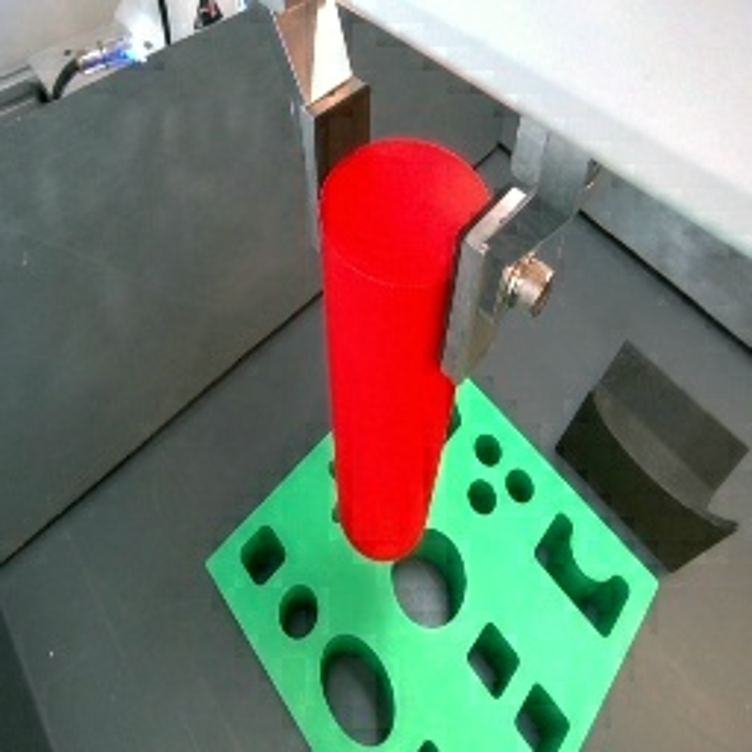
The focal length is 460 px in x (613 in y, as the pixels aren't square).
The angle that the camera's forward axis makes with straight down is 35°.
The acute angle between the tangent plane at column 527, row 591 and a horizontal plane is 1°.
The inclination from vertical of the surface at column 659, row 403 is 48°.
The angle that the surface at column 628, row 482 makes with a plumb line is 1°.
